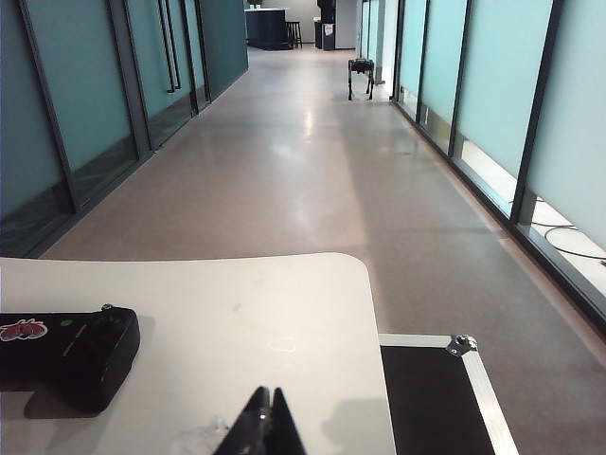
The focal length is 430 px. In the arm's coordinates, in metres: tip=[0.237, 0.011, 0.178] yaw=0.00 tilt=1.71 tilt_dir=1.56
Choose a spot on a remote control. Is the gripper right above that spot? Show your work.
Remote control: pixel (71, 354)
Going straight down, the gripper lands: below the picture
Offset right in the picture ≈ -0.220 m
Offset up in the picture ≈ 0.245 m
Picture right, in the arm's axes = (cos(yaw), sin(yaw)) = (cos(0.00), sin(0.00)) = (1.000, 0.000)
Picture up, in the arm's axes = (-sin(yaw), cos(yaw)) = (0.000, 1.000)
Move = offset right × picture right + offset up × picture up = -0.220 × (1.000, 0.000) + 0.245 × (0.000, 1.000) = (-0.220, 0.245) m
Target = tip + move = (0.237, 0.011) + (-0.220, 0.245) = (0.017, 0.256) m
Distance to move = √((-0.220)² + 0.245²) = 0.329 m
Lined up (within 0.02 m)? 0.329 ≥ 0.02, so no
